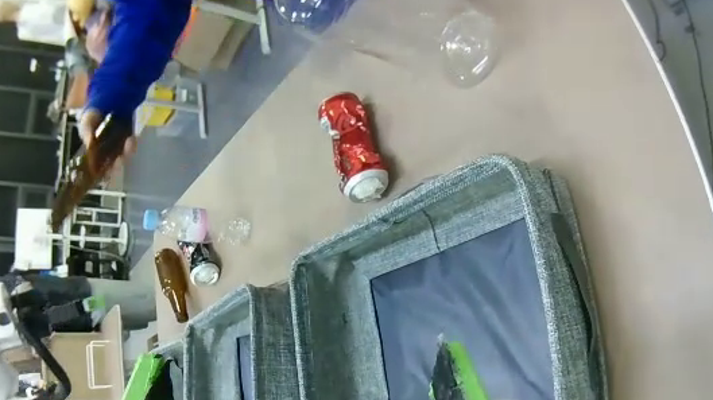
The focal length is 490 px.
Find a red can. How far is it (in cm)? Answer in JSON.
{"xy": [355, 144], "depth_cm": 51.9}
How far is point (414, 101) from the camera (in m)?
0.489
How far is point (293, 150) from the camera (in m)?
0.695
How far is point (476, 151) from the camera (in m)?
0.417
